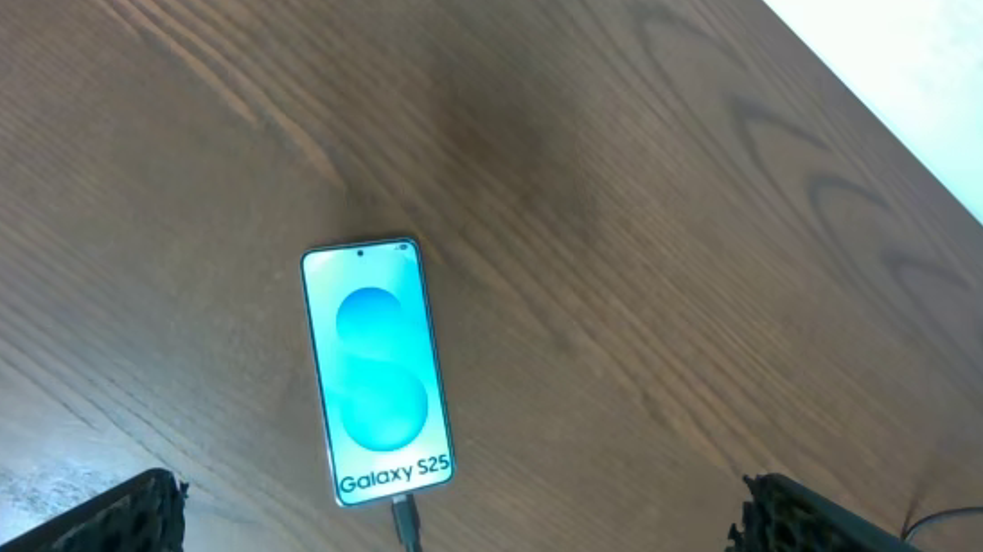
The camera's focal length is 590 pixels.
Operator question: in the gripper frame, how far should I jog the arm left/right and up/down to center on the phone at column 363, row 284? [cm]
Left by 5.7 cm and down by 6.8 cm.
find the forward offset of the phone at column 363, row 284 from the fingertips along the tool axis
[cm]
23.6 cm.
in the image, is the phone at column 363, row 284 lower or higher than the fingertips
Higher.
